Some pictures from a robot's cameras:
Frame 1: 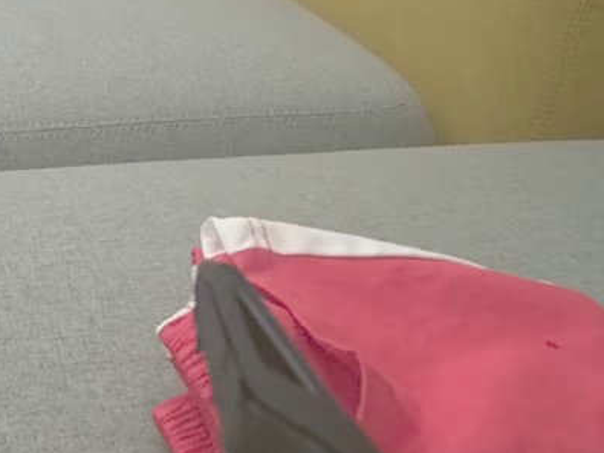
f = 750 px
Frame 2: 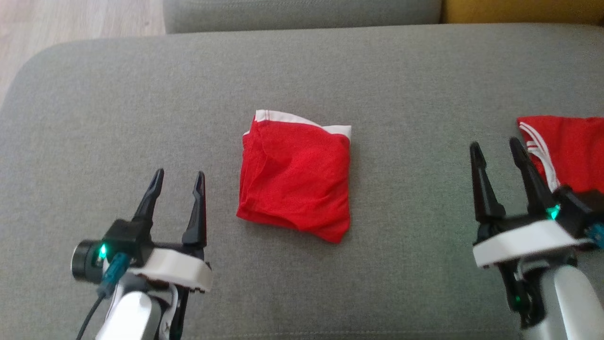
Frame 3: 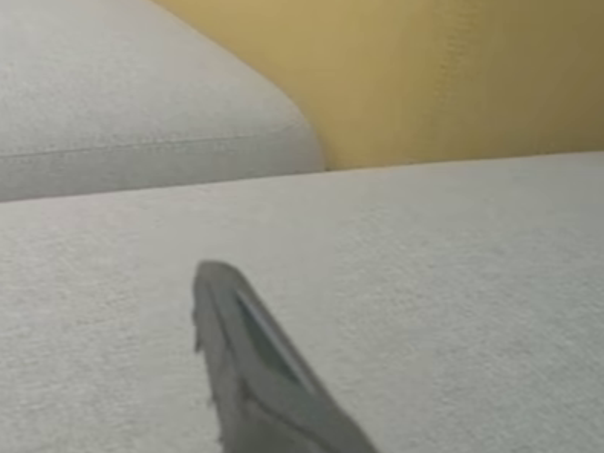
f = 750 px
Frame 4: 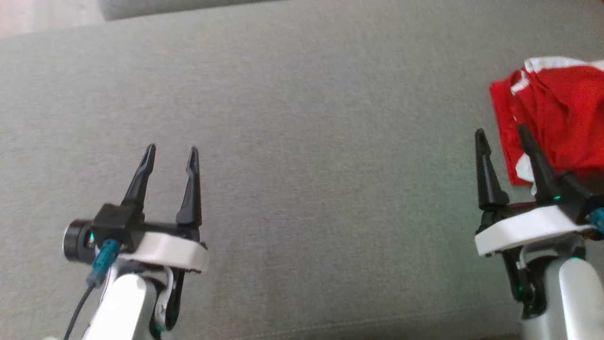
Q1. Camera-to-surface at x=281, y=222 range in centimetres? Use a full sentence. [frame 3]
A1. The surface at x=281, y=222 appears at a camera distance of 42.0 cm.

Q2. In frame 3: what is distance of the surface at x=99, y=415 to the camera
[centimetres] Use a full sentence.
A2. The estimated depth of the surface at x=99, y=415 from the camera is 25.6 cm.

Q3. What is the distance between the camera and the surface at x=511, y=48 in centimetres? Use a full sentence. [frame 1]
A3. The surface at x=511, y=48 lies at roughly 73.4 cm from the camera.

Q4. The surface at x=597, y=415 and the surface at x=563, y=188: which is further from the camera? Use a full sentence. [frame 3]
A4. Between the surface at x=563, y=188 and the surface at x=597, y=415, the one that lies farther from the camera is the surface at x=563, y=188.

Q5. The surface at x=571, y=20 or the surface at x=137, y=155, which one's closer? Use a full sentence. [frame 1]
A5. Between the surface at x=137, y=155 and the surface at x=571, y=20, the one closer to the camera is the surface at x=137, y=155.

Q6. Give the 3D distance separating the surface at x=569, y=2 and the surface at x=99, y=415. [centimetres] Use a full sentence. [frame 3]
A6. The real-world distance between the surface at x=569, y=2 and the surface at x=99, y=415 is approximately 55.4 cm.

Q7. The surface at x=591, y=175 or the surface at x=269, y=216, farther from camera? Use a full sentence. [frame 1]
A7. Between the surface at x=591, y=175 and the surface at x=269, y=216, the object deeper in the scene is the surface at x=591, y=175.

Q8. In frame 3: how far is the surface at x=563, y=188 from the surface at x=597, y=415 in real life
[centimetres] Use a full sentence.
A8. The actual distance between the surface at x=597, y=415 and the surface at x=563, y=188 is close to 24.6 cm.

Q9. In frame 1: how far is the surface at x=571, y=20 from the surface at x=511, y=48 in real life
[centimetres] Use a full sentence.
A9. The distance of the surface at x=511, y=48 from the surface at x=571, y=20 is about 5.2 cm.

